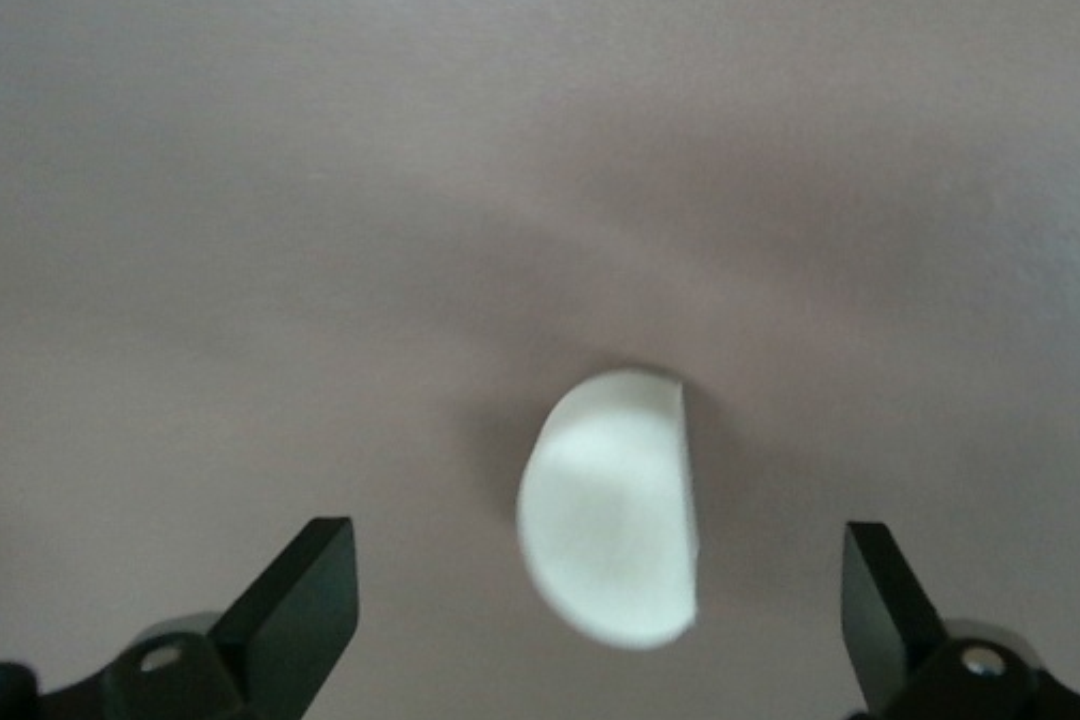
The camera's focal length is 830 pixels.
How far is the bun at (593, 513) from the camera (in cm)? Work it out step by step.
True size ≈ 4.4 cm
Edge pixels: (515, 521), (694, 503)
Apparent size = √((694 - 515)² + (521 - 503)²) = 180 px
Depth = focal length × true size / apparent size = 830 × 4.4 / 180 = 20.3 cm
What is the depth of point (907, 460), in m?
0.23
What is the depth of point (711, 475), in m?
0.23
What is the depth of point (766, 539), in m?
0.23
